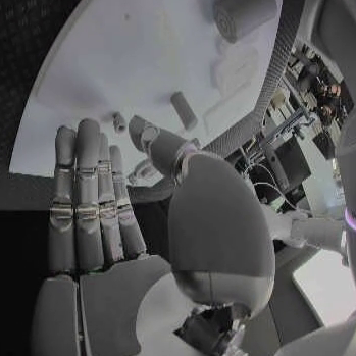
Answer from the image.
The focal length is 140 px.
closest between the point at x=39, y=191 and the board at x=144, y=47: The board at x=144, y=47.
distance from camera to the point at x=262, y=85: 269 mm.
measured distance the board at x=144, y=47 to the point at x=242, y=125: 418 mm.
farther from viewpoint the point at x=255, y=70 vs the point at x=110, y=117: The point at x=255, y=70.
distance the point at x=262, y=85 to the point at x=39, y=191: 495 mm.
the point at x=242, y=125 depth value: 430 mm.
